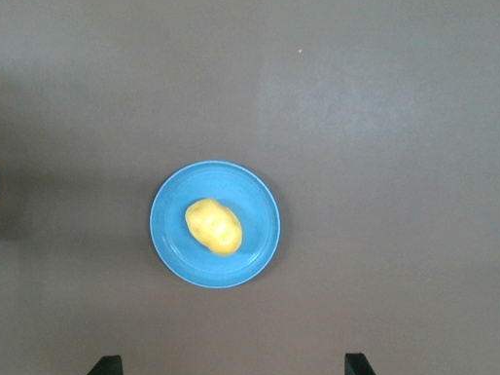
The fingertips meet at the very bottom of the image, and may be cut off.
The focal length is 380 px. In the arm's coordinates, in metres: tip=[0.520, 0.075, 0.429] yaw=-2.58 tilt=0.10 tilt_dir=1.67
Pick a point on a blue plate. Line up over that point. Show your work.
Blue plate: pixel (255, 244)
Going straight down, the gripper lands at: (261, 207)
Error right in the image ≈ -0.010 m
Error up in the image ≈ -0.059 m
Image right, in the arm's axes = (cos(yaw), sin(yaw)) = (cos(-2.58), sin(-2.58)) = (-0.846, -0.533)
Image up, in the arm's axes = (-sin(yaw), cos(yaw)) = (0.533, -0.846)
Move = error right · image right + error up · image up = -0.010 · (-0.846, -0.533) + (-0.059) · (0.533, -0.846) = (-0.023, 0.055) m
Goal = tip + move = (0.520, 0.075) + (-0.023, 0.055) = (0.497, 0.130) m
Length of the move = √((-0.023)² + 0.055²) = 0.060 m
Lined up already (within 0.02 m)? 0.060 ≥ 0.02, so no
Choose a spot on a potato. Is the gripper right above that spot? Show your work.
Potato: pixel (213, 225)
Going straight down, the gripper lands at: (261, 207)
Error right in the image ≈ -0.067 m
Error up in the image ≈ -0.020 m
Image right, in the arm's axes = (cos(yaw), sin(yaw)) = (cos(-2.58), sin(-2.58)) = (-0.846, -0.533)
Image up, in the arm's axes = (-sin(yaw), cos(yaw)) = (0.533, -0.846)
Move = error right · image right + error up · image up = -0.067 · (-0.846, -0.533) + (-0.020) · (0.533, -0.846) = (0.046, 0.053) m
Goal = tip + move = (0.520, 0.075) + (0.046, 0.053) = (0.566, 0.128) m
Length of the move = √(0.046² + 0.053²) = 0.070 m
Lined up (within 0.02 m)? 0.070 ≥ 0.02, so no
